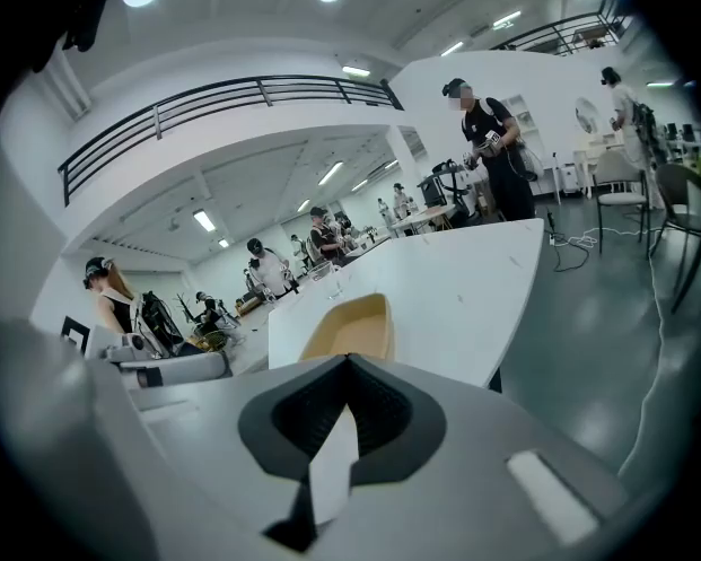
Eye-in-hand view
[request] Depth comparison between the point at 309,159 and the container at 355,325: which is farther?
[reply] My answer is the point at 309,159.
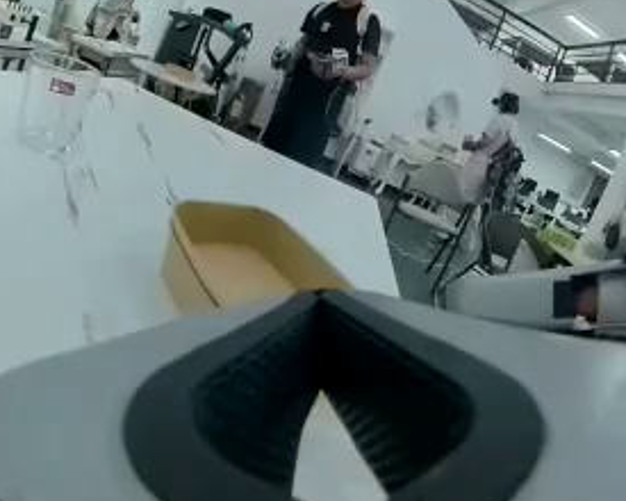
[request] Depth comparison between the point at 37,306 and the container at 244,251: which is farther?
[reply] My answer is the container at 244,251.
